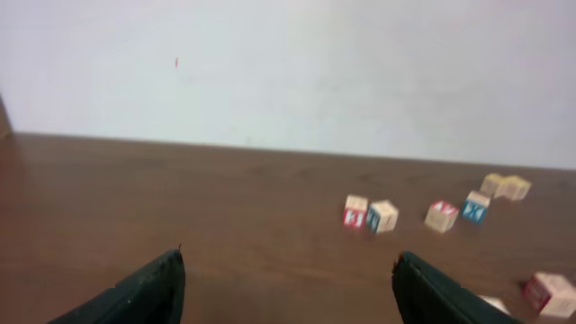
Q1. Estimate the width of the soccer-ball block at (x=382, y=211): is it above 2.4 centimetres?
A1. Yes

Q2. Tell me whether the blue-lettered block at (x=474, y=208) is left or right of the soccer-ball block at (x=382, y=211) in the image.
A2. Right

